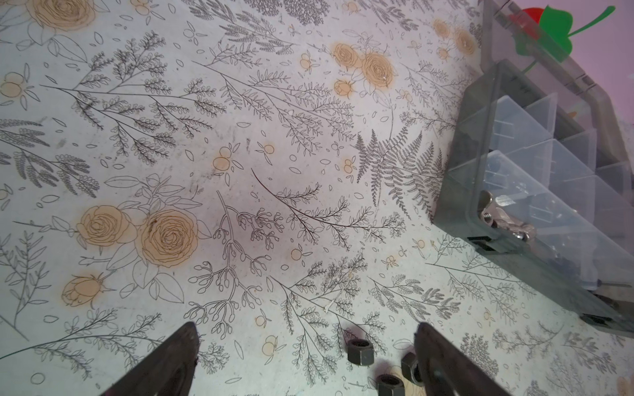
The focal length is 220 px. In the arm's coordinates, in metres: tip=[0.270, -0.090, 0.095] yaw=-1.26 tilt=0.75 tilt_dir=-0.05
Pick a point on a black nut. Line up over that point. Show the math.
Black nut: pixel (360, 347)
Where the gripper would land: (271, 301)
Offset right in the picture ≈ 0.067 m
Offset up in the picture ≈ -0.032 m
Picture right, in the arm's axes = (cos(yaw), sin(yaw)) = (cos(-1.26), sin(-1.26)) = (0.306, -0.952)
Picture up, in the arm's axes = (-sin(yaw), cos(yaw)) = (0.952, 0.306)
Move = offset right · picture right + offset up · picture up = 0.067 · (0.306, -0.952) + (-0.032) · (0.952, 0.306) = (-0.010, -0.074) m
New position = tip + move = (0.270, -0.090) + (-0.010, -0.074) = (0.260, -0.164) m
Distance to move = √((-0.010)² + (-0.074)²) = 0.075 m
Lined up before moving (within 0.02 m)? 0.075 ≥ 0.02, so no
